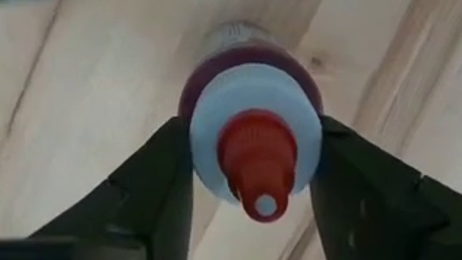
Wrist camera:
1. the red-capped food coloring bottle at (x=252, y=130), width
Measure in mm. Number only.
35
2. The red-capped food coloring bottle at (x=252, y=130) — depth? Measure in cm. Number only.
8.9
